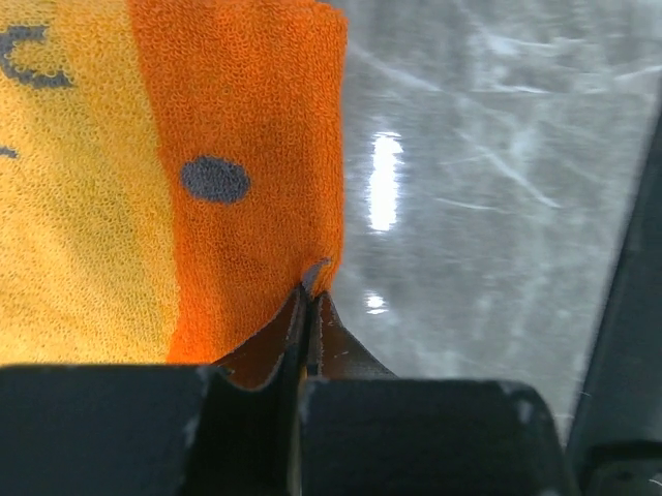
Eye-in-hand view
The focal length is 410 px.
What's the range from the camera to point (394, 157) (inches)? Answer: 5.5 in
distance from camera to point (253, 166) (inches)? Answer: 5.3 in
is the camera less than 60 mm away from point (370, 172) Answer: No
